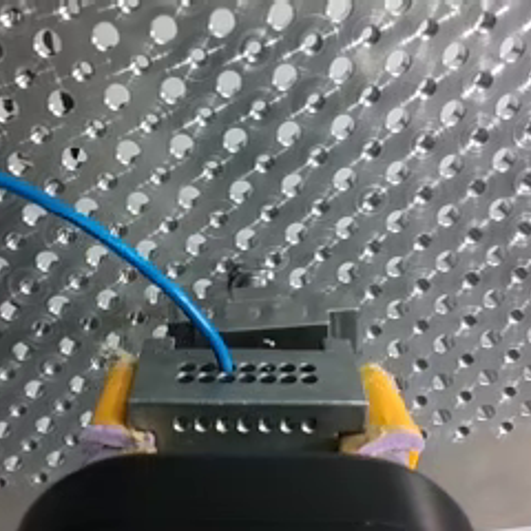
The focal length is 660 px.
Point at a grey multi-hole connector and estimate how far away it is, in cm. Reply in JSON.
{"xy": [279, 405], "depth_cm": 12.3}
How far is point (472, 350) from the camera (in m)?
0.293
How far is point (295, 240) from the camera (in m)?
0.267
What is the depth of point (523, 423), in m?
0.312
